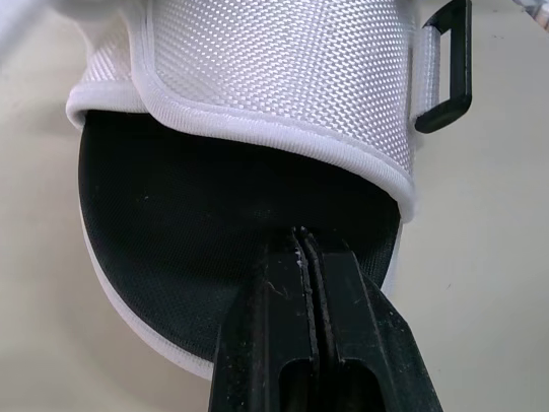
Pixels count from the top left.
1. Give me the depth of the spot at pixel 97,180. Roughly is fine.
4 inches
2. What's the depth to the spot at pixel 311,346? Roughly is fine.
2 inches
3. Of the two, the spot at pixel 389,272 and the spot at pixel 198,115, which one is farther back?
the spot at pixel 389,272
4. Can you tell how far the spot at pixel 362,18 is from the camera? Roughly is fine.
4 inches
